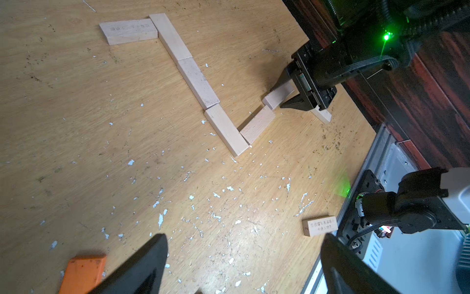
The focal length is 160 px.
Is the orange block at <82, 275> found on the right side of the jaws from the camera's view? No
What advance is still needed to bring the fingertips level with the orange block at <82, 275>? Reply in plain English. Looking down the gripper's axis, the fingertips are behind the orange block at <82, 275> by 3.2 centimeters.
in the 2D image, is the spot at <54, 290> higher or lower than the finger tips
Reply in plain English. The spot at <54, 290> is lower in the 2D image.
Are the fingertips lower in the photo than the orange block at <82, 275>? No.
